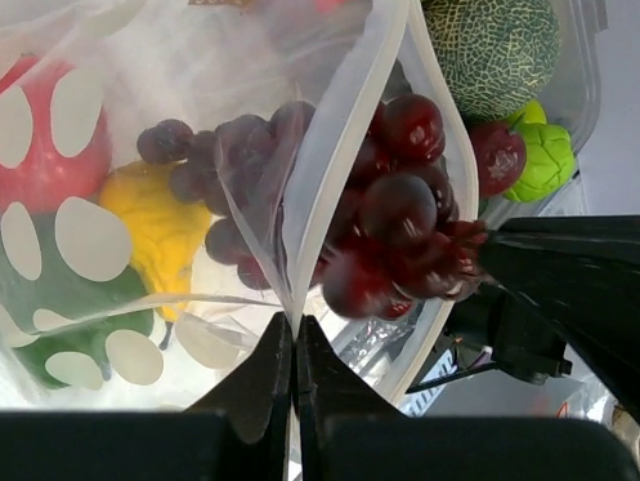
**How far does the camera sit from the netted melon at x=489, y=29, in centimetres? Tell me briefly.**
The depth of the netted melon at x=489, y=29 is 37.0 centimetres.

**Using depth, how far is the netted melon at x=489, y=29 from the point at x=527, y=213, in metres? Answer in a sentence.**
The vector from the netted melon at x=489, y=29 to the point at x=527, y=213 has a length of 0.194 metres.

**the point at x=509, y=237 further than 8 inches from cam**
nope

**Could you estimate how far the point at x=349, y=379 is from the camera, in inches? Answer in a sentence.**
Seen from the camera, the point at x=349, y=379 lies at a depth of 3.7 inches.

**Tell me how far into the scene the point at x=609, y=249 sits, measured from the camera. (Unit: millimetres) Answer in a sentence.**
From where the picture was taken, the point at x=609, y=249 is about 115 millimetres away.

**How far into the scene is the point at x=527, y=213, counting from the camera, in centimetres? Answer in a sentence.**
The camera is separated from the point at x=527, y=213 by 49.4 centimetres.

